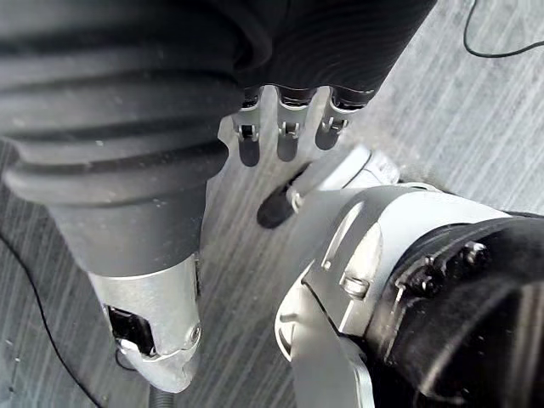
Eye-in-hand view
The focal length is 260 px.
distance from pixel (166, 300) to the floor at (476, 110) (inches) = 28.2
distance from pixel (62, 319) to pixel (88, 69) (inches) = 35.6
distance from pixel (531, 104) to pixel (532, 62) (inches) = 3.4
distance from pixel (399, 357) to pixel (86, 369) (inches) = 36.7
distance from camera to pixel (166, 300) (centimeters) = 6.8
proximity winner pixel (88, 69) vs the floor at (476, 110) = pixel (88, 69)
